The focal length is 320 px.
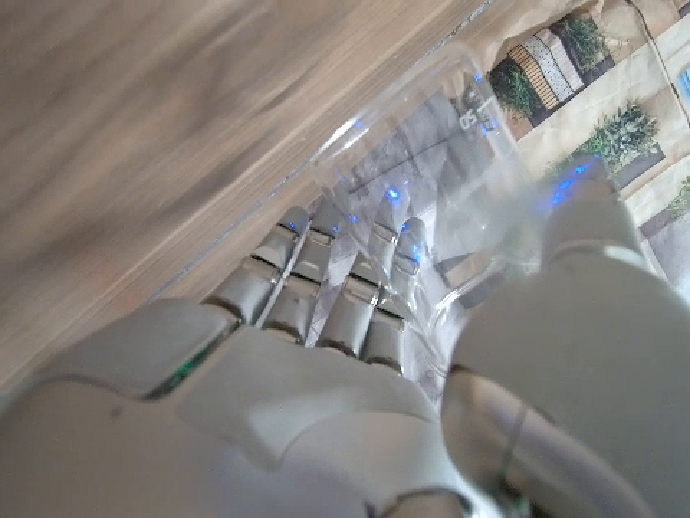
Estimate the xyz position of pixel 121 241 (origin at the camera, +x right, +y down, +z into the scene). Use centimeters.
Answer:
(-10.7, -0.8, 15.9)

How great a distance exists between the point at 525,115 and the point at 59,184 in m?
0.684

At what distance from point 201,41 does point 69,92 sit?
36 mm

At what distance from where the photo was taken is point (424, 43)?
26.5 centimetres

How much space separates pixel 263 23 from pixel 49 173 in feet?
0.249

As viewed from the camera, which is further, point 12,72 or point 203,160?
point 203,160

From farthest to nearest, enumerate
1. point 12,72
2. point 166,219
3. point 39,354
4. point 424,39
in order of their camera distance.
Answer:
point 424,39, point 39,354, point 166,219, point 12,72

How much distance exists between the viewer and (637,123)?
612 mm

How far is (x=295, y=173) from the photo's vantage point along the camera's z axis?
0.298 meters

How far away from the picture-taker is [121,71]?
3.31 inches

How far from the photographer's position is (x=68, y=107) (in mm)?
82

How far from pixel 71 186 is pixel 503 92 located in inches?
26.20

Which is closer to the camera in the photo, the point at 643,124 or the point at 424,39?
the point at 424,39

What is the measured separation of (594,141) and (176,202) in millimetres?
736

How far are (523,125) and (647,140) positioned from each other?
0.875ft

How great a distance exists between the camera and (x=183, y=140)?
0.420 ft

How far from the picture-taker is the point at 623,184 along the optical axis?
0.604 meters

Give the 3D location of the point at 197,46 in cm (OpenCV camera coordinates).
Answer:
(-4.2, -5.6, 9.6)

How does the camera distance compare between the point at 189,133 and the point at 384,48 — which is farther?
the point at 384,48

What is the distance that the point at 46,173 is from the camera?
93mm

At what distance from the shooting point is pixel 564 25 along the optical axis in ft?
1.969

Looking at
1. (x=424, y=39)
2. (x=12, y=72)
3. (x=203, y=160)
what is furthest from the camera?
(x=424, y=39)

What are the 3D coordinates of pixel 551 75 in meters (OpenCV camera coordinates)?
(0.388, -0.316, 0.593)
